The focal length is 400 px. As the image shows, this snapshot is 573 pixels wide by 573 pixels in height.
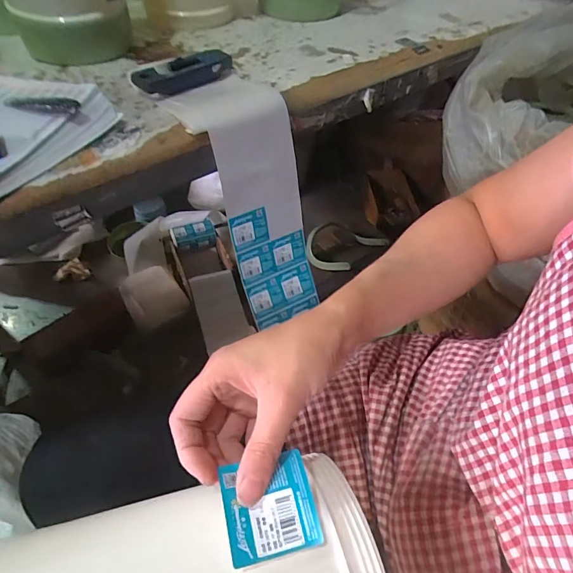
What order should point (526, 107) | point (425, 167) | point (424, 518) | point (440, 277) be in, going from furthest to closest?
point (425, 167)
point (526, 107)
point (440, 277)
point (424, 518)

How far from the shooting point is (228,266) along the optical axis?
108.3 cm

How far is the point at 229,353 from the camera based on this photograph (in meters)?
0.27

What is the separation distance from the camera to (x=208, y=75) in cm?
52.3

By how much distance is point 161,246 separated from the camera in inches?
46.09

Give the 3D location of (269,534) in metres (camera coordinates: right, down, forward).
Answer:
(-0.010, 0.145, 0.232)

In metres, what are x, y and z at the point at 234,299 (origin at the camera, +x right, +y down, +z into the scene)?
(-0.136, 0.034, 1.024)

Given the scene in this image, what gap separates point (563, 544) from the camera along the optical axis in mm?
196

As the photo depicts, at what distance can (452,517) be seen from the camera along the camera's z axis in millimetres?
287

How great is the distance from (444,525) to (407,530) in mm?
30

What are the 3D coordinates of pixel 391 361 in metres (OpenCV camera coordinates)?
(0.114, 0.082, 0.431)

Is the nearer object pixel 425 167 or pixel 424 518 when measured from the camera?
pixel 424 518

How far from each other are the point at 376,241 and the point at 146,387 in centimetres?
69.2

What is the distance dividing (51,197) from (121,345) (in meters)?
0.56

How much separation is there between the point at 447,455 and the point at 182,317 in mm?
765

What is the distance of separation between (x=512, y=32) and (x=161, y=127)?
2.182 feet

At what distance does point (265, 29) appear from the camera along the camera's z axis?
0.67m

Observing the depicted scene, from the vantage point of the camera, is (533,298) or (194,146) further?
(194,146)

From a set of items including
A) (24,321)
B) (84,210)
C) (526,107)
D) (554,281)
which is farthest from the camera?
(24,321)

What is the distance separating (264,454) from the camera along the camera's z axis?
0.24 m

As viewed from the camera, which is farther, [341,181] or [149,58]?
[341,181]

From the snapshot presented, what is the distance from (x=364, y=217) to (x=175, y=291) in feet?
2.25

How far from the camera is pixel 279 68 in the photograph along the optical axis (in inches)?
22.38
